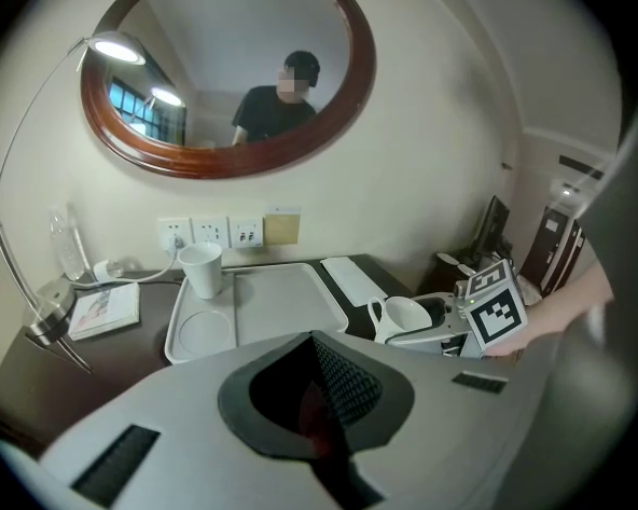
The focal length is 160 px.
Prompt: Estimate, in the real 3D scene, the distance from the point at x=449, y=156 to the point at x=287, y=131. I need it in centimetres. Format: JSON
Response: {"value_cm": 80}

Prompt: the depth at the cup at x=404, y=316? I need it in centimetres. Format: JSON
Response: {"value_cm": 27}

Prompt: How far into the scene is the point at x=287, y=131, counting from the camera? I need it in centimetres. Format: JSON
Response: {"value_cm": 32}

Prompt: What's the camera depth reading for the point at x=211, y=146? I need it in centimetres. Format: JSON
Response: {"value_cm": 27}

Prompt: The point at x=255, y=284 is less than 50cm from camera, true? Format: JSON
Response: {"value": true}

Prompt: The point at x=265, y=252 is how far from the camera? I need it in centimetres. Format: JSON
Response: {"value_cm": 47}

